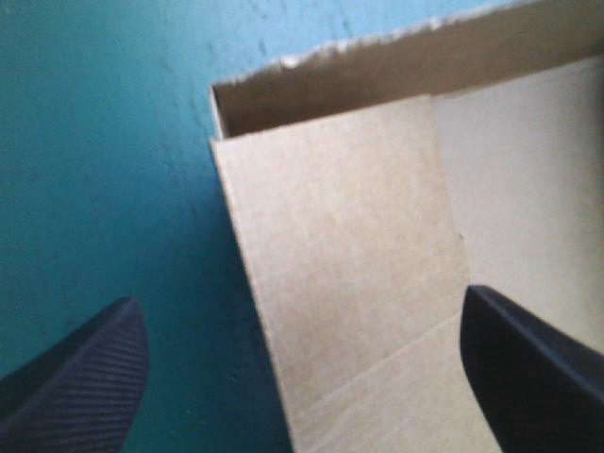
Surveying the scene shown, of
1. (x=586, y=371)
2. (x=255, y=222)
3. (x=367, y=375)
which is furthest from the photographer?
(x=367, y=375)

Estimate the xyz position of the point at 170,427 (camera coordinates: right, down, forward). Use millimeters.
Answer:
(-69, 122, 254)

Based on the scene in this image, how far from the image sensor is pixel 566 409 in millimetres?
77

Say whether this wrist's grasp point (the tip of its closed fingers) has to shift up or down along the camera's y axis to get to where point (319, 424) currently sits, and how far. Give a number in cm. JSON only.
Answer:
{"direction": "down", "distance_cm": 3.6}

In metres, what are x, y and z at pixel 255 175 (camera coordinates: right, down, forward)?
(-0.012, -0.008, 0.134)

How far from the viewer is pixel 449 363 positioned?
0.174 meters

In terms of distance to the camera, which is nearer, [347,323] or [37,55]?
[347,323]

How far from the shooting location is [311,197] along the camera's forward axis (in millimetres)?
145

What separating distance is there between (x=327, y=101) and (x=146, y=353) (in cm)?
11.8

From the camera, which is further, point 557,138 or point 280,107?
point 557,138

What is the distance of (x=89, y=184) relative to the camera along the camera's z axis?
0.798ft

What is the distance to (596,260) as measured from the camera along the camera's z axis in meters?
0.266

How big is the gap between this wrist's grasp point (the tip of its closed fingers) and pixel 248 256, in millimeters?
26

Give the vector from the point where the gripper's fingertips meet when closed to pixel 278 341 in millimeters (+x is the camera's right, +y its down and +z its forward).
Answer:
(-7, 9, 16)

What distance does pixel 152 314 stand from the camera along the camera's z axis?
9.84 inches

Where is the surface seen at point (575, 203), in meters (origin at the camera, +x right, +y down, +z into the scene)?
(0.154, 0.000, 0.263)

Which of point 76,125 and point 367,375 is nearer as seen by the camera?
point 367,375

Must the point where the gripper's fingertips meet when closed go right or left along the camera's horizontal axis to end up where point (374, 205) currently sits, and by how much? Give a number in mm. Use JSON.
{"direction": "right", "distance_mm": 24}

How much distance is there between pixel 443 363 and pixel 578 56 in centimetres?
17.7

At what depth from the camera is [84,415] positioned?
0.088 metres

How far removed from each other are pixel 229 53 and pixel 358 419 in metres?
0.185

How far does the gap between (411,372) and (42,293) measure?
190mm

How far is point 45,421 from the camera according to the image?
0.076 meters

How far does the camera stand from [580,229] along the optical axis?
0.866 feet

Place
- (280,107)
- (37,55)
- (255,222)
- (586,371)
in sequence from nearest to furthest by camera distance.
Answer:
(586,371), (255,222), (280,107), (37,55)

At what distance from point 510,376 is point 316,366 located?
0.204 ft

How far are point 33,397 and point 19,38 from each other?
0.220 m
